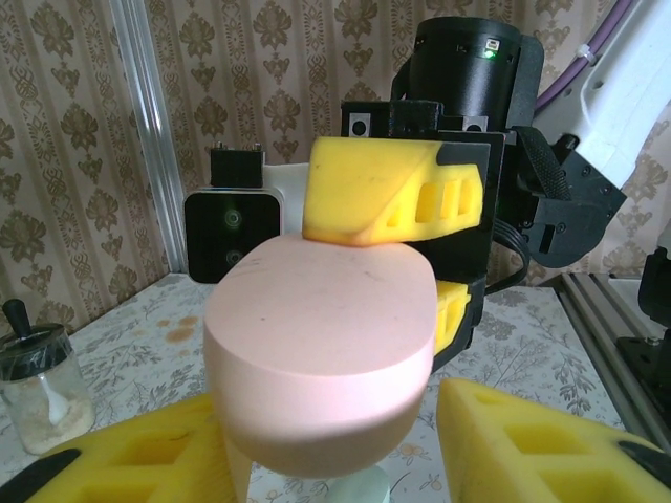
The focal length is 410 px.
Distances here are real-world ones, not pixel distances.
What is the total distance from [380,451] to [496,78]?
203 millimetres

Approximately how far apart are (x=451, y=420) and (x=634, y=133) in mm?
250

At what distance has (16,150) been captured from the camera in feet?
1.79

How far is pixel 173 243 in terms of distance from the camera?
33.00 inches

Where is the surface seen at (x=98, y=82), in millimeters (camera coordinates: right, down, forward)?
(-398, -281, 668)

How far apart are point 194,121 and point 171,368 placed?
1.537 ft

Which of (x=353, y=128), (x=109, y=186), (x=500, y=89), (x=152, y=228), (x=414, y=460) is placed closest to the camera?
(x=353, y=128)

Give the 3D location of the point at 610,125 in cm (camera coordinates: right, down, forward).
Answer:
(16.0, -7.5, 23.8)

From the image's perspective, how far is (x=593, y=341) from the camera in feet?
1.64

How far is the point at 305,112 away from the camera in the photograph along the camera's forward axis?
0.70 m

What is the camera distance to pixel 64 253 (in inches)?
24.30

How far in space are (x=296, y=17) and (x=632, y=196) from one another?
1.956 ft

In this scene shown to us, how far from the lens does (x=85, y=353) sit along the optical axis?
55.9 centimetres

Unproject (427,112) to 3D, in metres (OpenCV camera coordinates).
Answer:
(0.033, -0.052, 0.152)

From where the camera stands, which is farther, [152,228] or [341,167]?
[152,228]

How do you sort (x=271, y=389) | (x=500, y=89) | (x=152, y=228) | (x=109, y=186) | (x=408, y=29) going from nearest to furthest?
(x=271, y=389) < (x=500, y=89) < (x=408, y=29) < (x=109, y=186) < (x=152, y=228)

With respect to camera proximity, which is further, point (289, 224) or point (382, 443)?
point (289, 224)

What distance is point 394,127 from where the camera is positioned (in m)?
0.16

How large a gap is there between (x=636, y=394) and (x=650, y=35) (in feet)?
1.11

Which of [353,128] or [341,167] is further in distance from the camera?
[353,128]

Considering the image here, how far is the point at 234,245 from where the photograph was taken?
0.18 m

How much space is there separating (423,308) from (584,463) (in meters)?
0.03

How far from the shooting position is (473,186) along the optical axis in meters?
0.12
